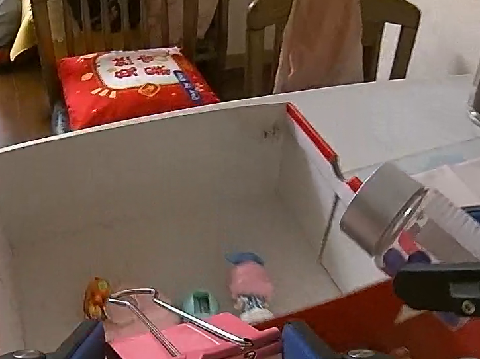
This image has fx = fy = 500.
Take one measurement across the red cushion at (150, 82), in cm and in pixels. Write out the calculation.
Physical span ~ 33.7 cm
Edges: (64, 94), (201, 75)
Apparent span = sqrt((201 - 64)**2 + (94 - 75)**2) = 138 px
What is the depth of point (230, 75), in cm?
229.4
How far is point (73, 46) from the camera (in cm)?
172.1
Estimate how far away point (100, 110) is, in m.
1.031
